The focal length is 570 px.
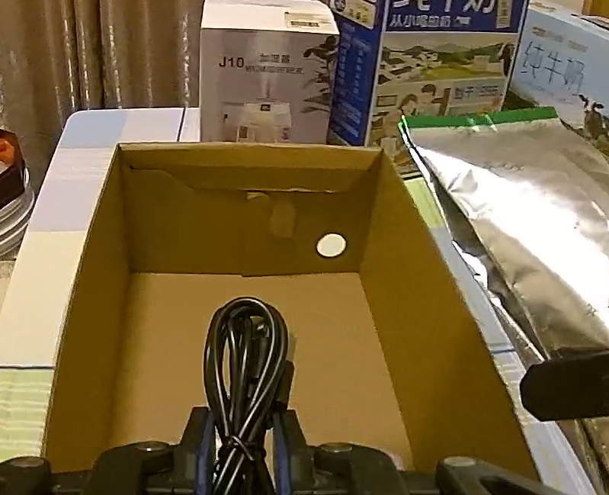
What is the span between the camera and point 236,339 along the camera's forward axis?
16.2 cm

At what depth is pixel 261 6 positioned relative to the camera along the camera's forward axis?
1.810 feet

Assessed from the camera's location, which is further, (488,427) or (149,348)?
(149,348)

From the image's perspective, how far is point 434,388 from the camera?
13.50 inches

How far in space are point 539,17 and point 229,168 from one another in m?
0.53

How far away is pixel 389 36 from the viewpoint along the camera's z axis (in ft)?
1.74

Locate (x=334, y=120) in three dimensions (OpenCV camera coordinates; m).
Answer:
(0.035, -0.143, 0.631)

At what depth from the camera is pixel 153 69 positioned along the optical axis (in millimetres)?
1515

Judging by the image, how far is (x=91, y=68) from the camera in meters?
1.46

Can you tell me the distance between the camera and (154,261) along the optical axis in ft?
1.57

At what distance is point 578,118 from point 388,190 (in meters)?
0.45

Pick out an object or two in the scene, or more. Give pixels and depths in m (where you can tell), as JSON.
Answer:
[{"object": "open cardboard box", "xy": [423, 274], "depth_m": 0.367}, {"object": "coiled black cable", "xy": [245, 379]}]

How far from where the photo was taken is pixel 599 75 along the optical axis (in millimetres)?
673

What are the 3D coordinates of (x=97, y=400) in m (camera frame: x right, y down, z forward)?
(-0.123, 0.091, 0.317)

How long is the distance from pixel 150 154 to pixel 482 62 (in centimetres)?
40.7

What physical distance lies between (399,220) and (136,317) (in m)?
0.22

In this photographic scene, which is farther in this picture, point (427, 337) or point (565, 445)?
point (565, 445)

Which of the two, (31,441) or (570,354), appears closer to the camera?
(570,354)
